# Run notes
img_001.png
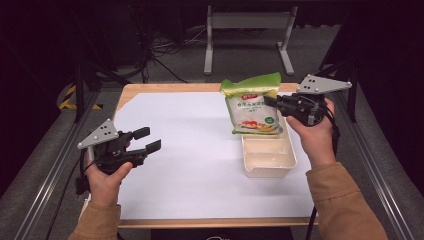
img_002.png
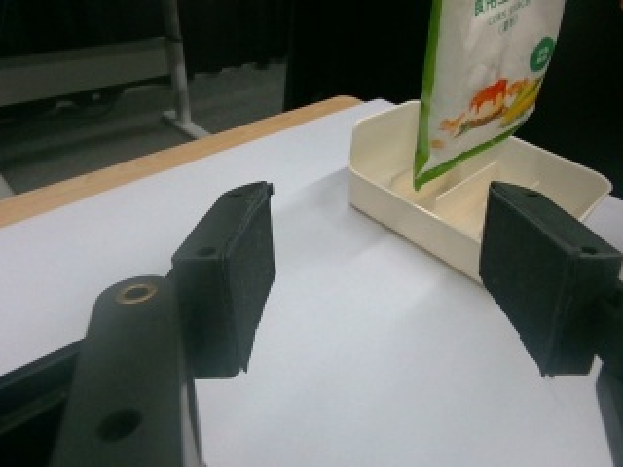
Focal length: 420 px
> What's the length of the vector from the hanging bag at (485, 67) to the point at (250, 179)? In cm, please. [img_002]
29.4 centimetres.
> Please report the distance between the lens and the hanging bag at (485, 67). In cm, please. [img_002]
29.0 centimetres.
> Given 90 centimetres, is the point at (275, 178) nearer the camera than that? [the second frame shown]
Yes.
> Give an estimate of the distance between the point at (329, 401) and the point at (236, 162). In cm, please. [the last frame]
33.4 centimetres.
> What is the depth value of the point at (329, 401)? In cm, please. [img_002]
28.9 centimetres.
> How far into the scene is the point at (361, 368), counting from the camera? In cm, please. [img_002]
31.1 centimetres.
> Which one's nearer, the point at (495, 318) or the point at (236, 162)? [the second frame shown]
The point at (495, 318).
